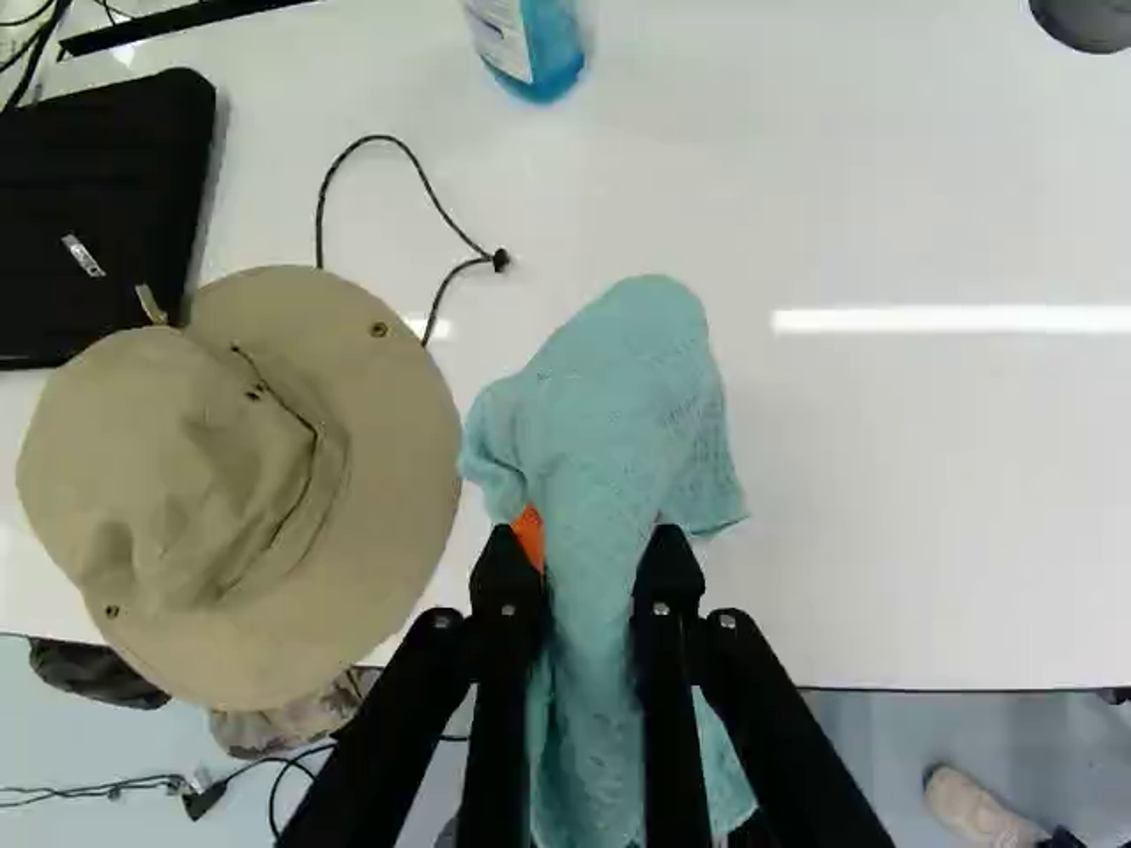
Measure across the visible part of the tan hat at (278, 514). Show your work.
Actual size ≈ 24.2 cm
Opposite edges: (155, 328), (368, 651)
Size in the image = sqrt((368 - 155)^2 + (651 - 328)^2) = 387 px
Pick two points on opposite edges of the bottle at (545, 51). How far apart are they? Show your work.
Actual size ≈ 8.2 cm
Opposite edges: (478, 51), (582, 51)
Size in the image = 582 - 478 = 104 px
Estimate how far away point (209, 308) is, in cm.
35.1
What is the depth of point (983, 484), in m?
0.26
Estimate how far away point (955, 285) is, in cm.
28.7
